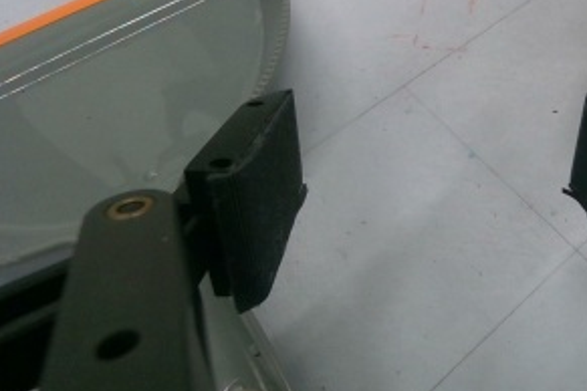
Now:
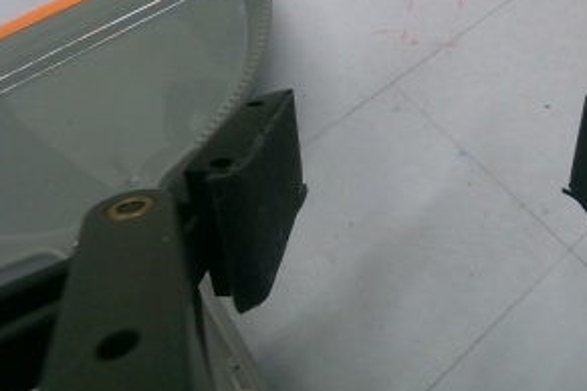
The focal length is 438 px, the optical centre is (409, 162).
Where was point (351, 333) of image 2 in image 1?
[363, 327]
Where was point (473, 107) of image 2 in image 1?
[482, 111]
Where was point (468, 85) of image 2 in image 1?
[478, 89]
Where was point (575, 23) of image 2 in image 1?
[582, 31]
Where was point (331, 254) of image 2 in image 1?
[344, 251]
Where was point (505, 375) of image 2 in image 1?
[512, 370]
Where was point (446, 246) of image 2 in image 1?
[456, 245]
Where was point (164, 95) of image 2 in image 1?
[180, 94]
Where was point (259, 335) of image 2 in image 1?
[273, 327]
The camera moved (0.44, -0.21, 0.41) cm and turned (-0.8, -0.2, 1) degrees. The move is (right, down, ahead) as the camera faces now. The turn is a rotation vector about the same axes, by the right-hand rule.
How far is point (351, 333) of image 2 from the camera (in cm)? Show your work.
Match in image 1: (363, 327)
Lens distortion: small
Without the rotation = (363, 327) rotated by (0.8, 0.2, -1) degrees = (368, 321)
Shift in x = 368 - 351 = 17 px
Pixels from centre = 368 - 409 = -41 px
Depth = (focal length × move right - pixels from centre × move ahead) / shift = (438 × 0.44 - (-41) × 0.41) / 17 = (192.72 - (-16.81)) / 17 = 209.53 / 17 = 12.3 cm
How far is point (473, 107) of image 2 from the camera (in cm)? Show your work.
Match in image 1: (482, 111)
Lens distortion: small
Without the rotation = (482, 111) rotated by (0.8, 0.2, -1) degrees = (483, 103)
Shift in x = 483 - 473 = 10 px
Pixels from centre = 483 - 409 = 74 px
Depth = (focal length × move right - pixels from centre × move ahead) / shift = (438 × 0.44 - 74 × 0.41) / 10 = (192.72 - 30.34) / 10 = 162.38 / 10 = 16.2 cm
